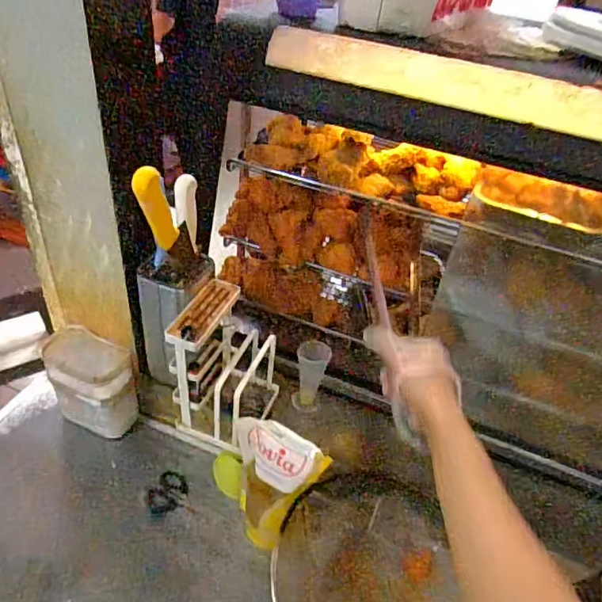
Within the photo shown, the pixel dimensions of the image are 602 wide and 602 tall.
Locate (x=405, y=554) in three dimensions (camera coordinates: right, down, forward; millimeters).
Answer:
(153, 369, 737)

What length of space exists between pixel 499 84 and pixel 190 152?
1.521 feet

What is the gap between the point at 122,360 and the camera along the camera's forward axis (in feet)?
2.854

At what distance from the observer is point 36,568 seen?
721 millimetres

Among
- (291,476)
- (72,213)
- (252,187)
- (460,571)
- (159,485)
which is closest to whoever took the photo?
(460,571)

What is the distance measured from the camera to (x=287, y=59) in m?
0.750

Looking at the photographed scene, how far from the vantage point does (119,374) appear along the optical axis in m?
0.868

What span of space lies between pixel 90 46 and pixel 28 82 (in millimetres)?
130

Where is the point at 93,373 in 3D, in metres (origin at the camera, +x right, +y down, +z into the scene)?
(-0.343, 0.120, 0.838)

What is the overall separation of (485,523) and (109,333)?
64.7 centimetres

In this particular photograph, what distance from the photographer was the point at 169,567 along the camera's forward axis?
0.751 metres

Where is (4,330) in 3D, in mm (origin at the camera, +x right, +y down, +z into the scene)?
(-1339, 134, 2287)

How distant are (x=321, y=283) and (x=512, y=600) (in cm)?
78.0

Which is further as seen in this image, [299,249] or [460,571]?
[299,249]

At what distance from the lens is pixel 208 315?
28.78 inches

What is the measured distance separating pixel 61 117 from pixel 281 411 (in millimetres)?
571

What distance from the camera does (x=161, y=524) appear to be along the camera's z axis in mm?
800

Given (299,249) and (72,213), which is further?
(299,249)

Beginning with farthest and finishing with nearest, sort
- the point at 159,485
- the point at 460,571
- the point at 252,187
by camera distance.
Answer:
1. the point at 252,187
2. the point at 159,485
3. the point at 460,571

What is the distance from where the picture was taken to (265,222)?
951 millimetres

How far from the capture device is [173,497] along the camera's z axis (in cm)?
83.4

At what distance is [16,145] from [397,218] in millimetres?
603
